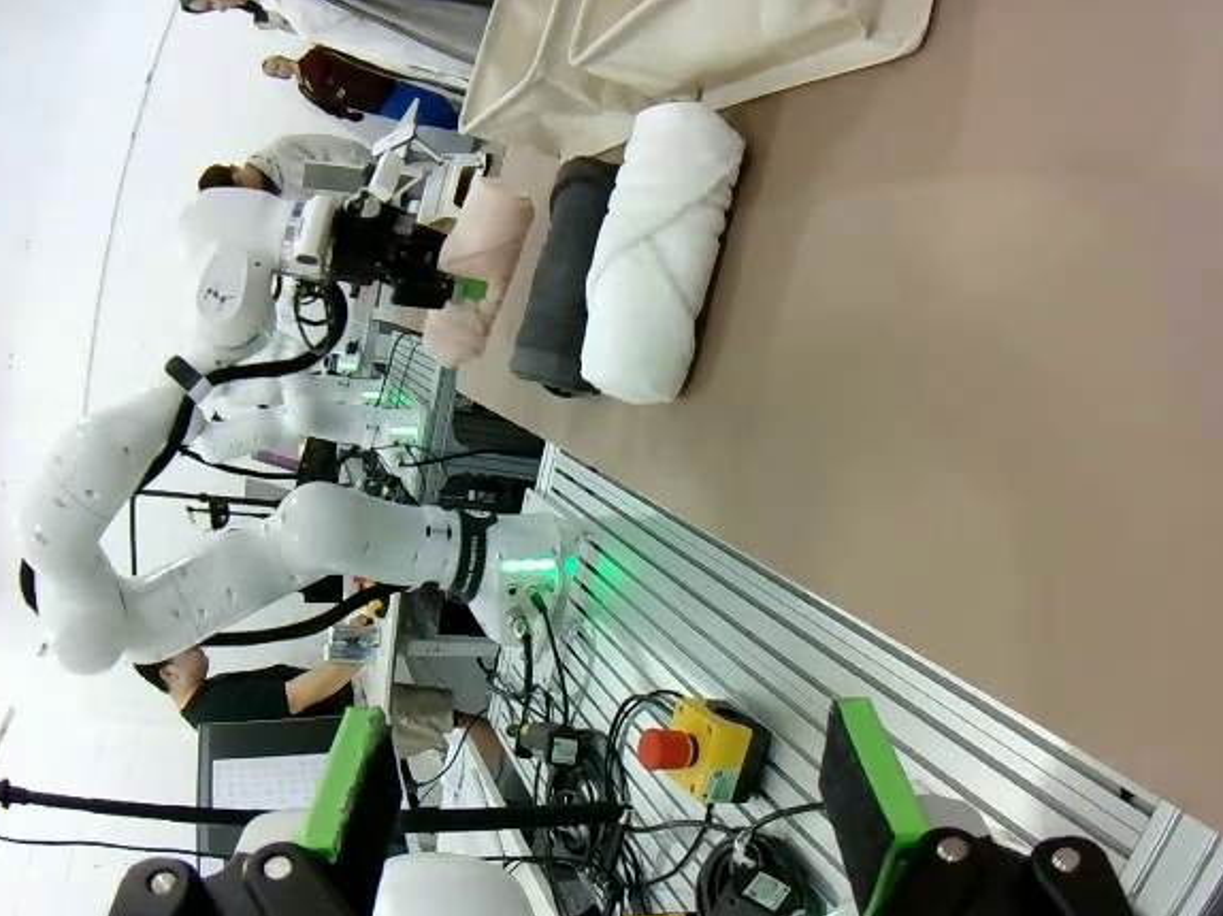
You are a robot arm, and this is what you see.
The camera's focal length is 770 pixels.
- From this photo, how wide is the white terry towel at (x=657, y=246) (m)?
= 0.083
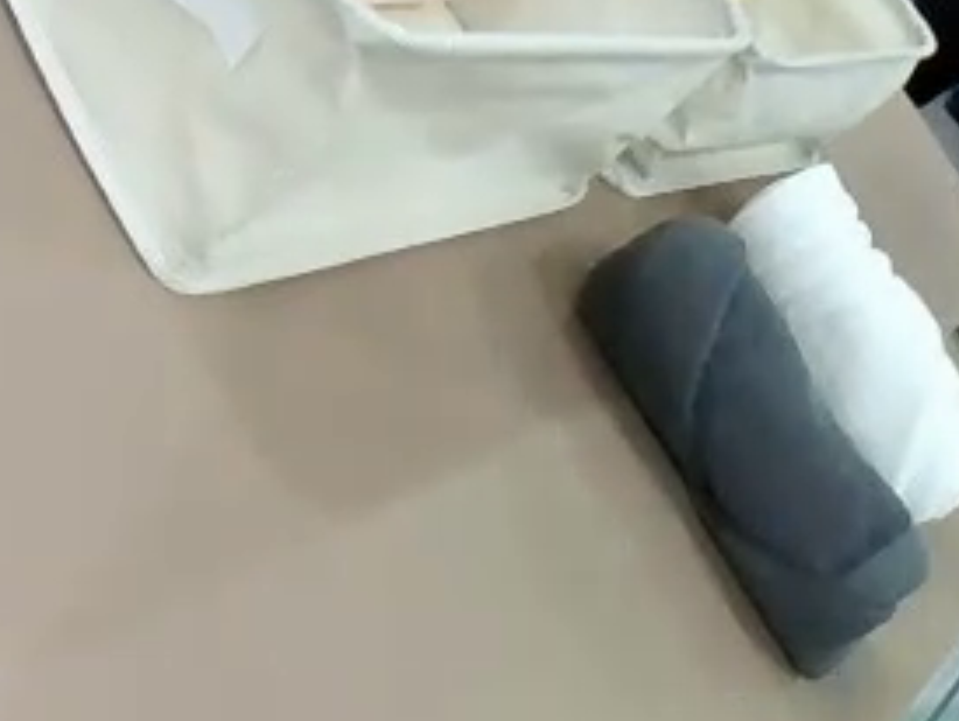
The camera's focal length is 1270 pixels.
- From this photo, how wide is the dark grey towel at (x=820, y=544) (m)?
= 0.072
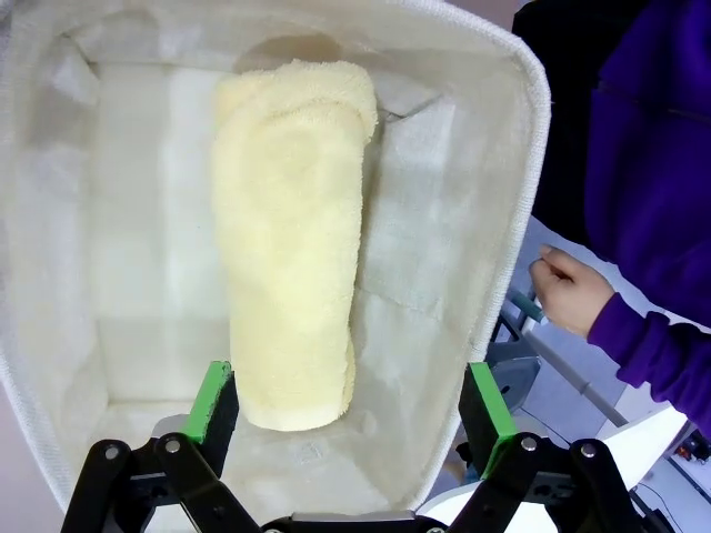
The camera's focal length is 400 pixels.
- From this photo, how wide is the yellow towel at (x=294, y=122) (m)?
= 0.074
